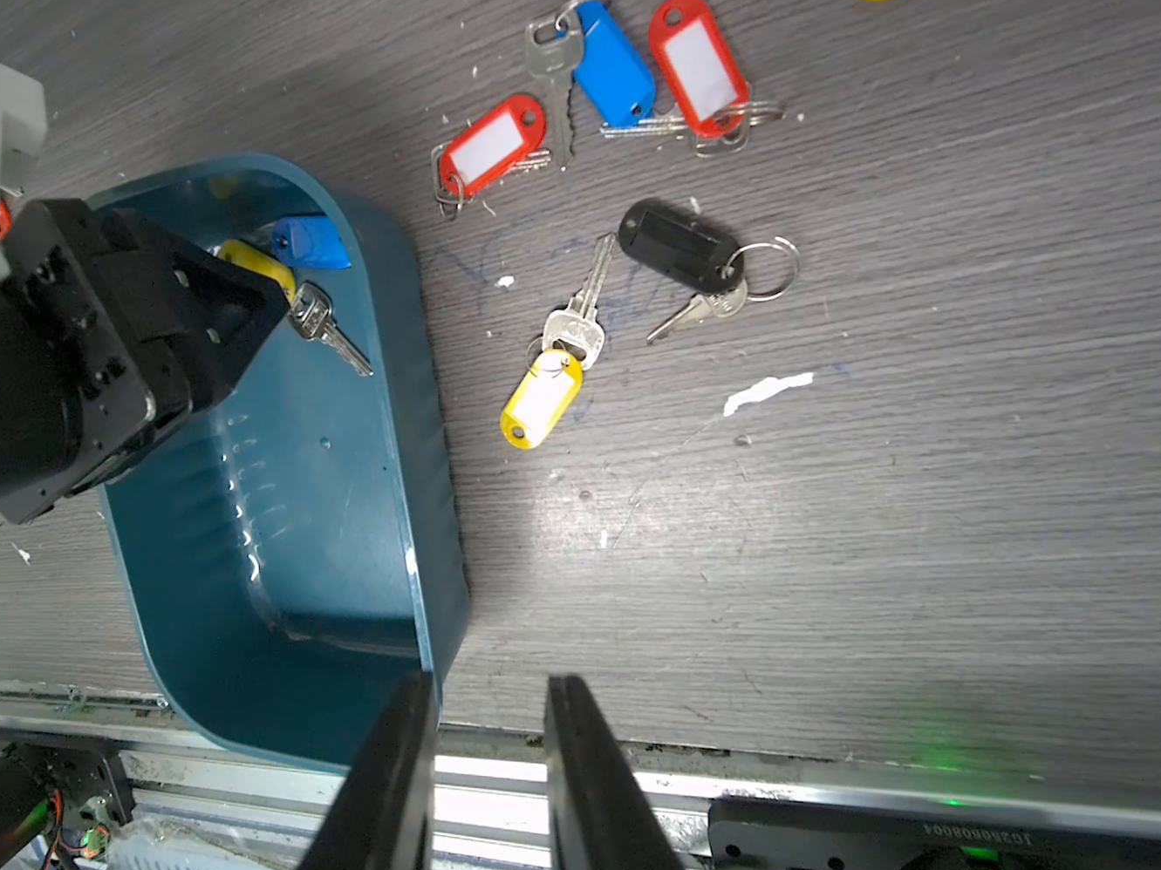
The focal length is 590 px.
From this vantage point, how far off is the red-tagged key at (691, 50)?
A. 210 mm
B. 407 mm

A

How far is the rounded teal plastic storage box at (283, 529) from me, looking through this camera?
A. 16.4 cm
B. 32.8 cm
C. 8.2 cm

B

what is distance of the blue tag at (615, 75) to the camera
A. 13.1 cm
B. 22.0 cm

B

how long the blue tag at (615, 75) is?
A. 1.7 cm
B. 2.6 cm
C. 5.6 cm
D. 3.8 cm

D

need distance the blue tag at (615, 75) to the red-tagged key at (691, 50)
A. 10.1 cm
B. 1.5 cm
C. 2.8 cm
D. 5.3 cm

C

